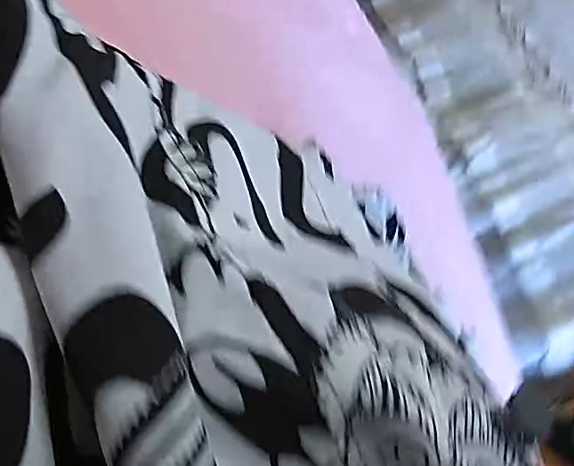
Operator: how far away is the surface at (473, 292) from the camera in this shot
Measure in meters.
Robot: 0.650
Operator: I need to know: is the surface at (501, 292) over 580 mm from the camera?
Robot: yes
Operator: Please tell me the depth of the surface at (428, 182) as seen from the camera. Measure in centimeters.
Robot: 70.0
